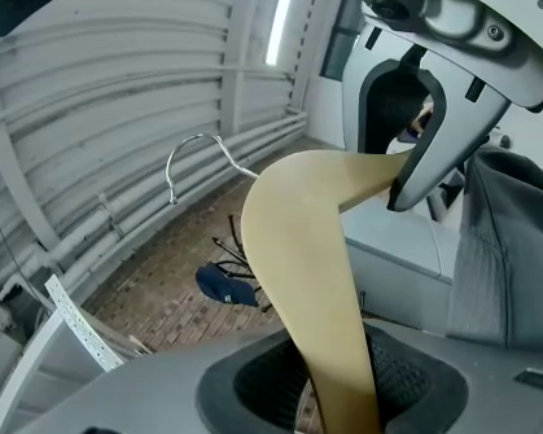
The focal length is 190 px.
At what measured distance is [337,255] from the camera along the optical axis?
0.09 metres

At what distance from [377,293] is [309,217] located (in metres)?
1.11

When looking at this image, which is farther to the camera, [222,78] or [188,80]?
[222,78]

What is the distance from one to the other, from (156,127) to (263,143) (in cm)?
130.9

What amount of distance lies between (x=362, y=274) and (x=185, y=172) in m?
1.56

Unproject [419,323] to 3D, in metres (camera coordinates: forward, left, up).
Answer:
(0.945, -0.934, -0.723)

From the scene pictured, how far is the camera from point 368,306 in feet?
3.48

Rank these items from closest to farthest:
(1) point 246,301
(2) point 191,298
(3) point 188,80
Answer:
(1) point 246,301
(2) point 191,298
(3) point 188,80

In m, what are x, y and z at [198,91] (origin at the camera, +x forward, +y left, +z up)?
(1.759, 0.753, 1.197)

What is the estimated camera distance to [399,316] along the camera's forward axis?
99.1cm

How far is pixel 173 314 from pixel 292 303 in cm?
128.2

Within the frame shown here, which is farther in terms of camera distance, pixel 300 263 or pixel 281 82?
pixel 281 82

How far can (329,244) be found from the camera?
94 mm

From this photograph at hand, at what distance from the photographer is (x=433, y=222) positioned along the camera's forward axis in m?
1.00

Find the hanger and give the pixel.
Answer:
(311,272)

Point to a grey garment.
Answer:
(519,245)

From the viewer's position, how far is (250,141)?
7.523 ft

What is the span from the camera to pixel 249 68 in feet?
6.00

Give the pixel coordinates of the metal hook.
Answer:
[171, 169]

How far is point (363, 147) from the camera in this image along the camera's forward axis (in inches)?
4.66
